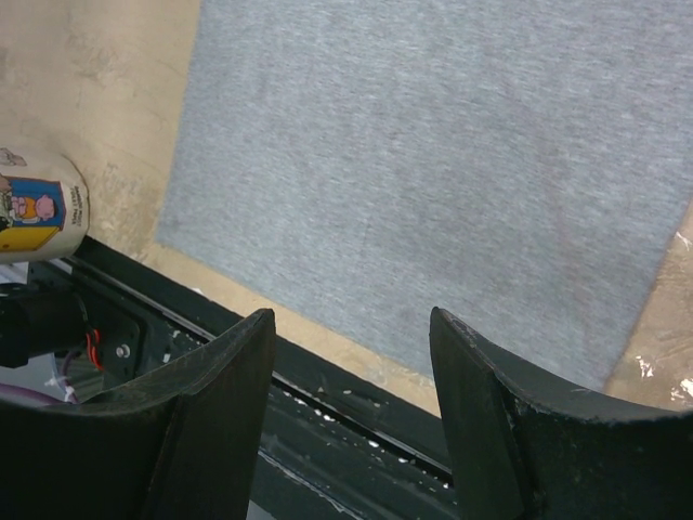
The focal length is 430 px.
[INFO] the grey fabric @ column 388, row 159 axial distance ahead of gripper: 15.9 cm
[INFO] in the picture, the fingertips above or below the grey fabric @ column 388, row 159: below
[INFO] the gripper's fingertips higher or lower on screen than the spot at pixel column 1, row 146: lower
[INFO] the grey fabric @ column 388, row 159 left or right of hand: right
